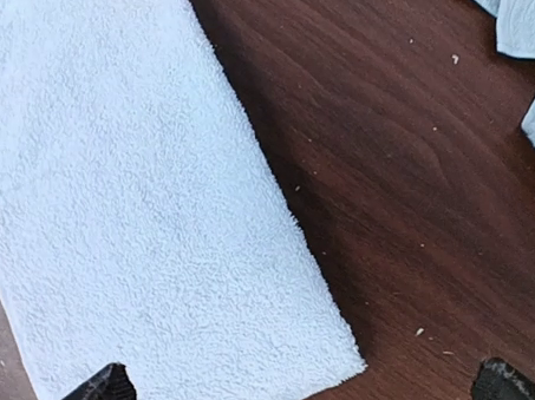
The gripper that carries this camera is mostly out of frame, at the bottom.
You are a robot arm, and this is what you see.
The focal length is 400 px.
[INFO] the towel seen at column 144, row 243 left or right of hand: Left.
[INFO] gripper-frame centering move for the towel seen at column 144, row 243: 0.080 metres left, 0.021 metres down.
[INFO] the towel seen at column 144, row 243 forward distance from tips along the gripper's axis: 0.098 metres.
